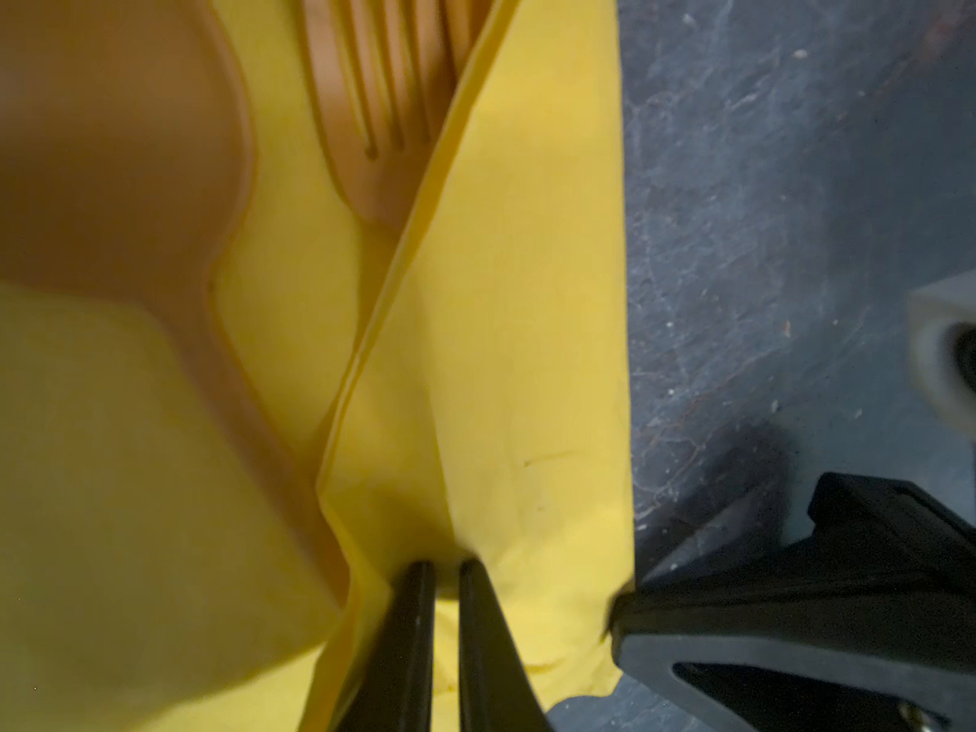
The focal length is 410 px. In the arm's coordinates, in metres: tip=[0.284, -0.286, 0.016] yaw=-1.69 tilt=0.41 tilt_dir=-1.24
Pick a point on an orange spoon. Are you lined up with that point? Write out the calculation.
Orange spoon: pixel (51, 141)
Where the gripper would land: (430, 569)
Offset right in the picture ≈ -0.056 m
Offset up in the picture ≈ 0.085 m
Picture right, in the arm's axes = (cos(yaw), sin(yaw)) = (cos(-1.69), sin(-1.69)) = (-0.119, -0.993)
Picture up, in the arm's axes = (-sin(yaw), cos(yaw)) = (0.993, -0.119)
Move = offset right · picture right + offset up · picture up = -0.056 · (-0.119, -0.993) + 0.085 · (0.993, -0.119) = (0.091, 0.045) m
Goal = tip + move = (0.284, -0.286) + (0.091, 0.045) = (0.375, -0.241) m
Length of the move = √(0.091² + 0.045²) = 0.102 m
Lined up (within 0.02 m)? 0.102 ≥ 0.02, so no
